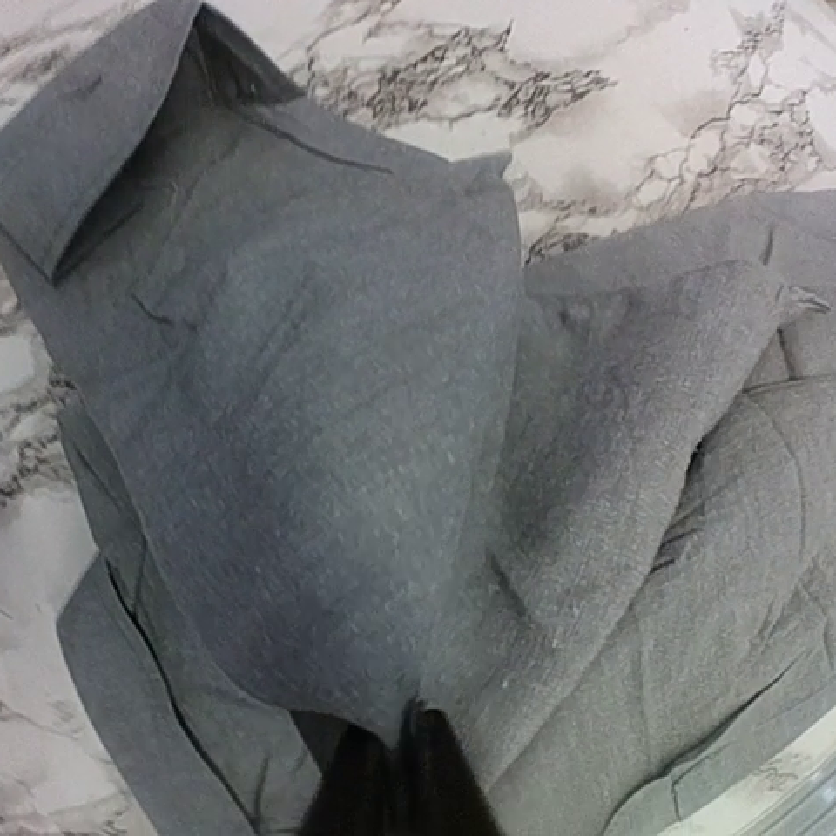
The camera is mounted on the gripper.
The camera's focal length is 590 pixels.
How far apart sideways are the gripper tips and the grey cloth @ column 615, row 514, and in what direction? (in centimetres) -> right: 7.0 cm
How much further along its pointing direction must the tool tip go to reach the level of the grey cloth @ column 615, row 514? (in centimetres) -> 9.1 cm
